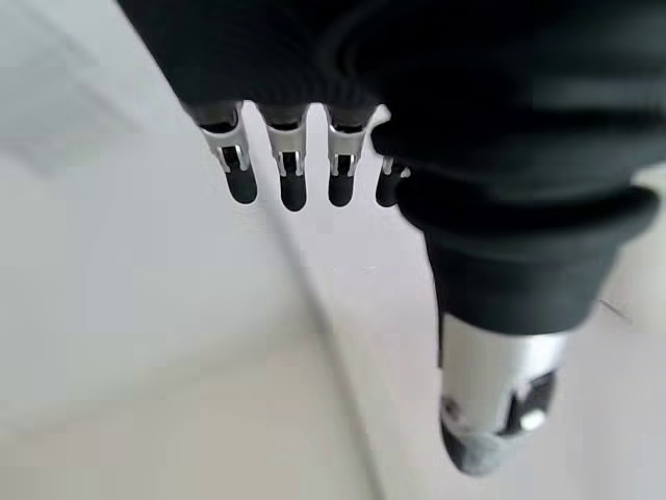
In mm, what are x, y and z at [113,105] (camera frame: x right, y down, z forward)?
(-294, -214, 427)

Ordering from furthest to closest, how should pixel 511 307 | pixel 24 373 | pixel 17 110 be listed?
1. pixel 24 373
2. pixel 17 110
3. pixel 511 307

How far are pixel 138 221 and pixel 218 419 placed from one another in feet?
1.158

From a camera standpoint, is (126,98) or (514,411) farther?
(126,98)

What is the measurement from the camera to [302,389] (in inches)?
23.86

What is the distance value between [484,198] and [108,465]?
72.6 centimetres

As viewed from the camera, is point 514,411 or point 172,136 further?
point 172,136

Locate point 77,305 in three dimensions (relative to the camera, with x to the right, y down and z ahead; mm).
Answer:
(-430, 62, 538)

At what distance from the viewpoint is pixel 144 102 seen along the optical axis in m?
0.429

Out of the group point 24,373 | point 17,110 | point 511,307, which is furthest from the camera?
point 24,373

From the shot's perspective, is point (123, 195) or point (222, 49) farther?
point (123, 195)

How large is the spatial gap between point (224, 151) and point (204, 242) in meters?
0.389

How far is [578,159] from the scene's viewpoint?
5.4 cm

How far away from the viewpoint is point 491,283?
68mm

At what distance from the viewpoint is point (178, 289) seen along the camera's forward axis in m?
0.537

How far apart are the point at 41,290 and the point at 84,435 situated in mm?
307

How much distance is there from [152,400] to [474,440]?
2.254 feet

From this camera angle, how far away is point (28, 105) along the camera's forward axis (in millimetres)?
416

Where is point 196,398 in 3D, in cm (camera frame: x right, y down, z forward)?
(-27.0, 24.9, 62.1)

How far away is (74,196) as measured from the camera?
1.553 feet

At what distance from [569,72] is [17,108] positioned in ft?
1.997

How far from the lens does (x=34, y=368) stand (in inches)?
21.85

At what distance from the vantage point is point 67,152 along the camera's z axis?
0.447 m
